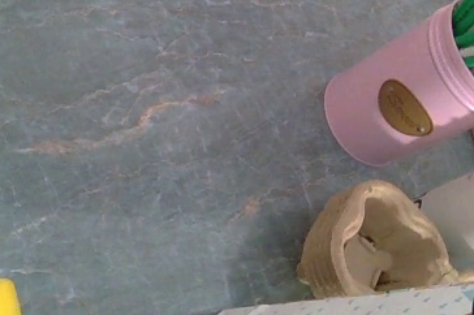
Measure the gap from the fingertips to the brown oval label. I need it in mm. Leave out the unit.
373
